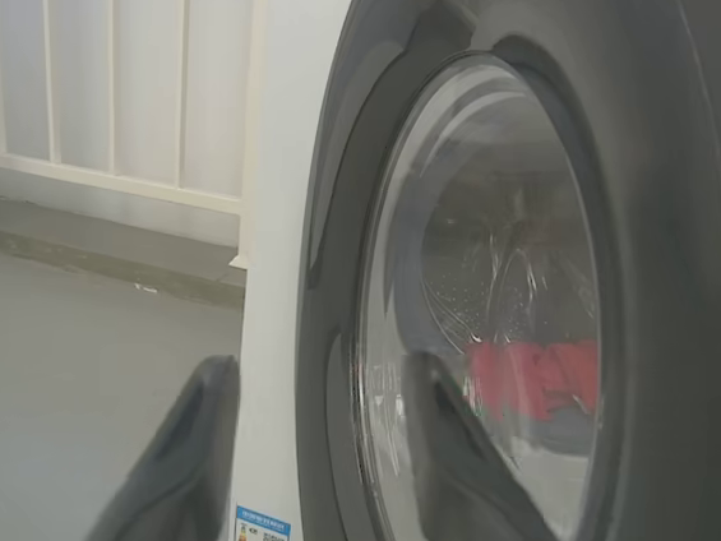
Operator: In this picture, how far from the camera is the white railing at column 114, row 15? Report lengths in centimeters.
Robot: roughly 125 cm
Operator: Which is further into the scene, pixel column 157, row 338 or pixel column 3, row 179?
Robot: pixel column 3, row 179
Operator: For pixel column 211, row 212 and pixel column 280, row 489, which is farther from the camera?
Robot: pixel column 211, row 212
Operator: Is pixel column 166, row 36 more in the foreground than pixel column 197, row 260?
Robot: yes
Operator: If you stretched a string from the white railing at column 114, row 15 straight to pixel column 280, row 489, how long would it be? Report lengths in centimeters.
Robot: roughly 106 cm
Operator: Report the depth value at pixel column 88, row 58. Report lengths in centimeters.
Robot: roughly 132 cm
